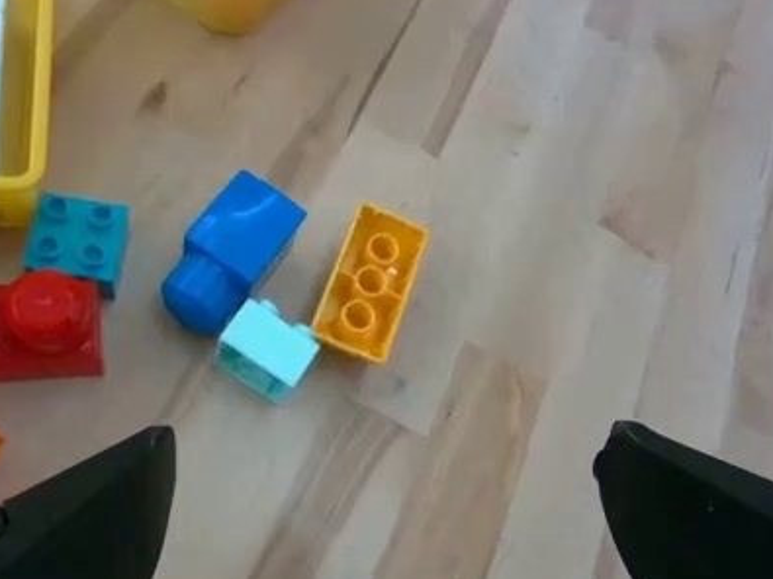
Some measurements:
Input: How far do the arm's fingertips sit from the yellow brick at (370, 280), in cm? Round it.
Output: approximately 16 centimetres
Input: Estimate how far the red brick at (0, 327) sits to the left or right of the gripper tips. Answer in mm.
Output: left by 118 millimetres
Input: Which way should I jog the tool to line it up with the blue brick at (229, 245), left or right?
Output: left
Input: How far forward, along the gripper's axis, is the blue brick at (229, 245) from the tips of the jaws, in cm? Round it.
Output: approximately 14 centimetres
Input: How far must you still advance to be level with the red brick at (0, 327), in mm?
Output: approximately 100 millimetres
